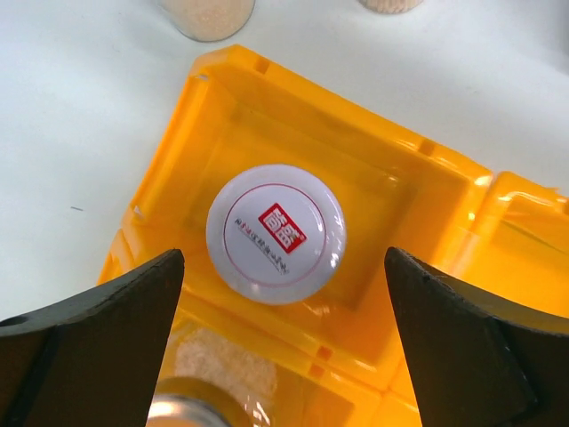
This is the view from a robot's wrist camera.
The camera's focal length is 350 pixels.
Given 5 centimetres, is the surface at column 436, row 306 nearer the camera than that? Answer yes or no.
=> no
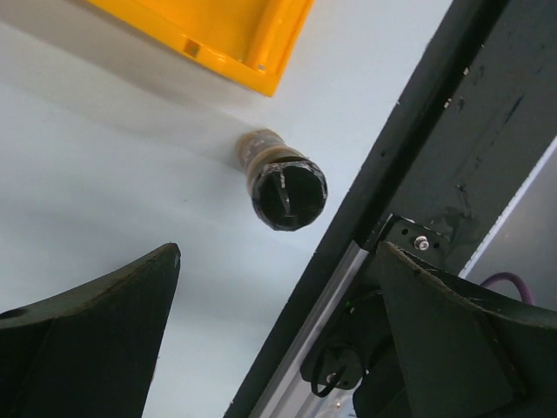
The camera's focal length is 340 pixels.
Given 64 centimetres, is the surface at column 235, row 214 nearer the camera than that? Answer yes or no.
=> yes
